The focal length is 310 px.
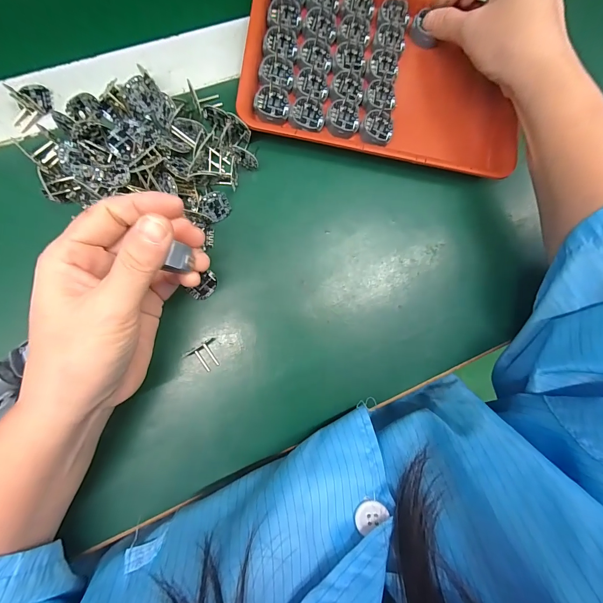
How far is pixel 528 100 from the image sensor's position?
224 millimetres

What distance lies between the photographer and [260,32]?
256 millimetres

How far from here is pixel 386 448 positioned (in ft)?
0.717

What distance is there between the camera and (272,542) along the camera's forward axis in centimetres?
16.3

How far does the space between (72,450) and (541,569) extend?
0.236 metres

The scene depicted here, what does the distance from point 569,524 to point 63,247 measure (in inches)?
10.73

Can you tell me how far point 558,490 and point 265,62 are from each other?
0.345 metres

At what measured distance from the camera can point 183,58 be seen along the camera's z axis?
261 mm

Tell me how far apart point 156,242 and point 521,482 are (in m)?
0.221

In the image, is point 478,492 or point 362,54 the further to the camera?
point 362,54

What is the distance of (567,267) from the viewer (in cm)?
22.0

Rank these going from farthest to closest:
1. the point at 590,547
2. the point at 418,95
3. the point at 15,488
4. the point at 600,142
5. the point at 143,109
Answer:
the point at 418,95 → the point at 143,109 → the point at 600,142 → the point at 15,488 → the point at 590,547

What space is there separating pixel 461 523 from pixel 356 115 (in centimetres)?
29.8

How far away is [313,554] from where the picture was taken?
171mm

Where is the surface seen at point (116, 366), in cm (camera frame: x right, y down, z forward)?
(-9.2, 3.2, 15.6)

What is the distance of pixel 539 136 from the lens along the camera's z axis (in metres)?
0.226

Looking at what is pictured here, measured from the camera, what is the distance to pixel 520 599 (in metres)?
0.140

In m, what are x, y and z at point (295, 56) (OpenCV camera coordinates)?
(-0.005, -0.204, 0.262)

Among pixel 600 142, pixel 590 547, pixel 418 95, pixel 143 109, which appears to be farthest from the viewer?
pixel 418 95

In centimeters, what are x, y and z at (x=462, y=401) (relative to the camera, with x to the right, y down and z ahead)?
(11.8, 7.3, 23.0)

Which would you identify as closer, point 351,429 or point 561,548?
point 561,548

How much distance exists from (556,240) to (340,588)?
0.875ft

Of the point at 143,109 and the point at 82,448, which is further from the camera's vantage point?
the point at 143,109
